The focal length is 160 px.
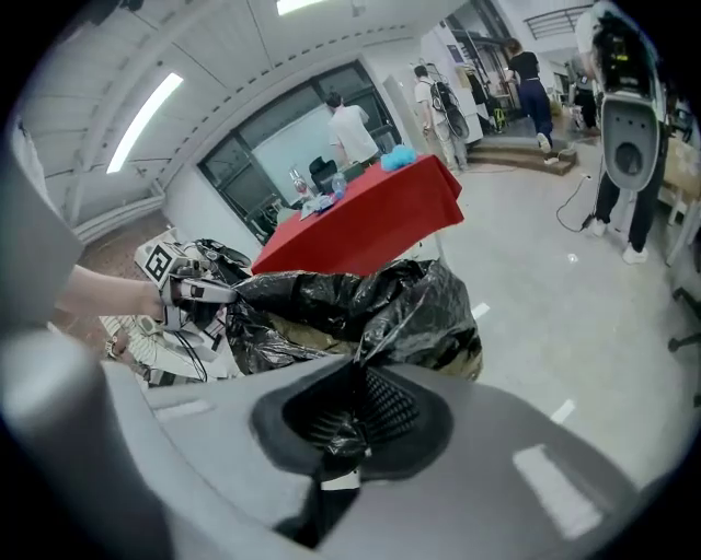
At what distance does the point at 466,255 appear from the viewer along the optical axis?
3.513 feet

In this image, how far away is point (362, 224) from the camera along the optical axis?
1.831 feet

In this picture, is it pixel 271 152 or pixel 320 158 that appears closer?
pixel 320 158

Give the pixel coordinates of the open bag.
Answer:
(351, 301)

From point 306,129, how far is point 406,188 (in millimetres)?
3159

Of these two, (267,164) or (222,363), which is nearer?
(222,363)

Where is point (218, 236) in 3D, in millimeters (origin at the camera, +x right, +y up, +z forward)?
(-2568, 729, 2594)

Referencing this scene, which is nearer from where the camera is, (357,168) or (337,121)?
(357,168)

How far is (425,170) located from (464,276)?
30.61 inches

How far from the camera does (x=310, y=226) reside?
0.538m

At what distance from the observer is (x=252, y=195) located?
2725 mm

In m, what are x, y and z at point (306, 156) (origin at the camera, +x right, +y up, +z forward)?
(-0.873, 2.187, 2.614)

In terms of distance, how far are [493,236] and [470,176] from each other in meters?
1.546

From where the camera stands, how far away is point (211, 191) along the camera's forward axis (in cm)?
224.9

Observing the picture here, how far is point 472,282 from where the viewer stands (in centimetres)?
90.8

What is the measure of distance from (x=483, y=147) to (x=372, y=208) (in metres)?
3.462

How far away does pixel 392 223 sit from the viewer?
570 millimetres

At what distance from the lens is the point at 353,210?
1.742 ft
